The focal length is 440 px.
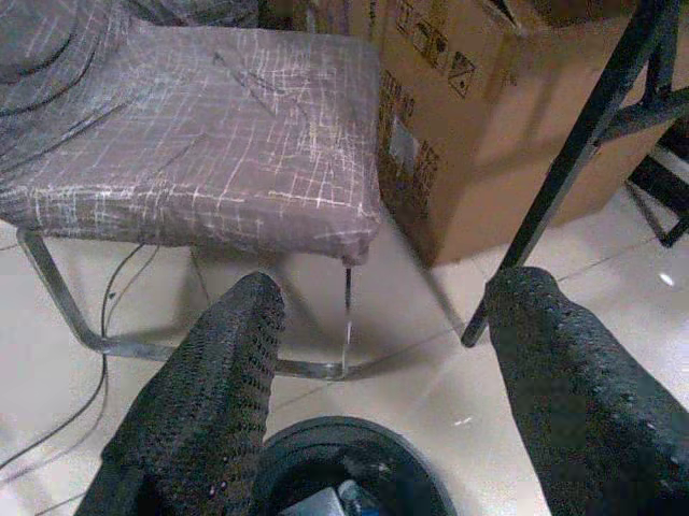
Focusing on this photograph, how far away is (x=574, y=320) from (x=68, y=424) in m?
0.82

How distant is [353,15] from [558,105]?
462 mm

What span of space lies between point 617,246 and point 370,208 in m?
0.75

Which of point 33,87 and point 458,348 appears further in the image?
point 458,348

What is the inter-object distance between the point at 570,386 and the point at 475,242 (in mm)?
842

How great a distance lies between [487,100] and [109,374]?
73.1cm

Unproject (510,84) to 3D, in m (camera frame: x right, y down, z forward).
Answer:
(0.201, -0.221, 0.557)

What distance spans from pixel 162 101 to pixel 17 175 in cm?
17.5

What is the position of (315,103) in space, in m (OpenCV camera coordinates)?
(-0.043, -0.190, 0.539)

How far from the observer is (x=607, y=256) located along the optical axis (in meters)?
0.95

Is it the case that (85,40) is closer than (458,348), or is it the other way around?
(85,40)

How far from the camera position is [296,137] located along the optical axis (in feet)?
1.64

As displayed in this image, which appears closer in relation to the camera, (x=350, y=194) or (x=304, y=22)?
(x=350, y=194)

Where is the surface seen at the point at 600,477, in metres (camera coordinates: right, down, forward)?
(0.035, 0.030, 0.062)

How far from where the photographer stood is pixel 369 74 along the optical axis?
1.946 ft

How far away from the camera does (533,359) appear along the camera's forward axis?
0.08 meters

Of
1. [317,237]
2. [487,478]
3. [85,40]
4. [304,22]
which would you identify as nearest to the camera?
[317,237]

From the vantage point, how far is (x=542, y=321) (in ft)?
0.25

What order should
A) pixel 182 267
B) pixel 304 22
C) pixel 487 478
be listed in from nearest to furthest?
pixel 487 478 → pixel 182 267 → pixel 304 22

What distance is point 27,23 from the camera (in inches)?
18.69

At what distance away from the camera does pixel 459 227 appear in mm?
802

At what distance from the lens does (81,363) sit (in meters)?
0.75

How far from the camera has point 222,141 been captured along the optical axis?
0.49 m
